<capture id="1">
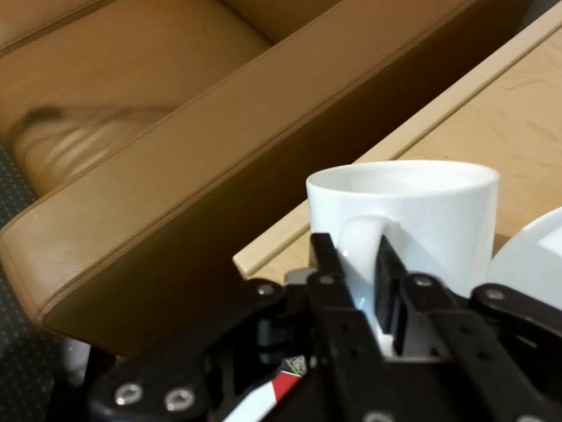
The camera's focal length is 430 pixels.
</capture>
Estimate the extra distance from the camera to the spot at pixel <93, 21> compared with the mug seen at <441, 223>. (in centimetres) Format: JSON {"result_cm": 65.5}
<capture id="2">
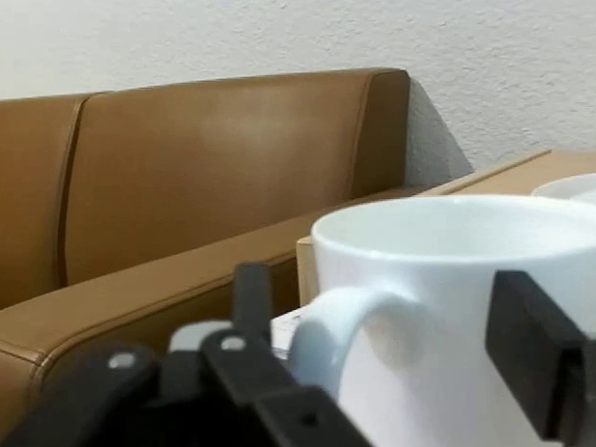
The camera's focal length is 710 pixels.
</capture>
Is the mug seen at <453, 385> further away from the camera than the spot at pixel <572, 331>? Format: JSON {"result": true}
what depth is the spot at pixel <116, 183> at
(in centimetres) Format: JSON {"result_cm": 118.9}
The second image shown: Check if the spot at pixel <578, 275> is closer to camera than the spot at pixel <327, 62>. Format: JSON {"result": true}
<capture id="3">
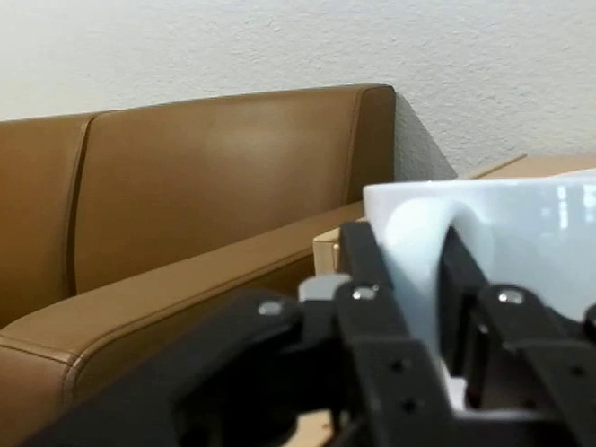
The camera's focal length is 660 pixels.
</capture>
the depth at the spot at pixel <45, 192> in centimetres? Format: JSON {"result_cm": 128.9}
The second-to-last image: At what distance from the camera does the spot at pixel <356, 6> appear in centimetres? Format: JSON {"result_cm": 106.4}
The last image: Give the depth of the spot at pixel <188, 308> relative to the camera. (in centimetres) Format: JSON {"result_cm": 47.1}
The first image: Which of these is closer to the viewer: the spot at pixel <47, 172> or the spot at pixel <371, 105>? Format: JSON {"result": "spot at pixel <371, 105>"}
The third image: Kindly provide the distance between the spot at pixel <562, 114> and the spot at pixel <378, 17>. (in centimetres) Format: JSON {"result_cm": 31.8}
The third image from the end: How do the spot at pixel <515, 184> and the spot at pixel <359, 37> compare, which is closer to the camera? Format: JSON {"result": "spot at pixel <515, 184>"}
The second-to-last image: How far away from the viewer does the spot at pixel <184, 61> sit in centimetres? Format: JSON {"result_cm": 125.6}
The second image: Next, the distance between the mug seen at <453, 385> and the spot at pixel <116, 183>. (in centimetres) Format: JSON {"result_cm": 106.8}
